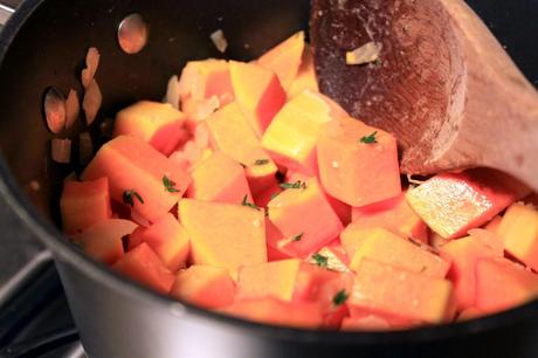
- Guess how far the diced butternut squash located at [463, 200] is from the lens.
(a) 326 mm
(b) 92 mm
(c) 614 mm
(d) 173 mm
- (a)
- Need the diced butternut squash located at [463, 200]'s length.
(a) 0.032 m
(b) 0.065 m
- (a)
